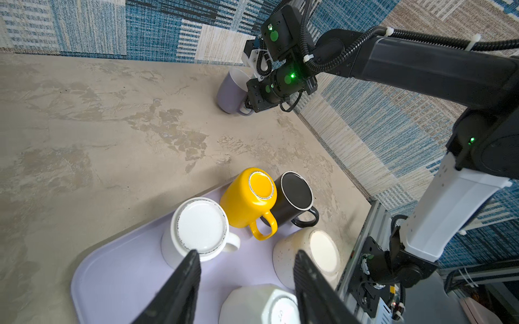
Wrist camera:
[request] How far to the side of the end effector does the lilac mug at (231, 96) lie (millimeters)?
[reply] Left: 41 mm
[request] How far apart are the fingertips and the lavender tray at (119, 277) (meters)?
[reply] 0.250 m
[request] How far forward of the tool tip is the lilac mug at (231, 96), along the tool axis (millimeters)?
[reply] 445 mm
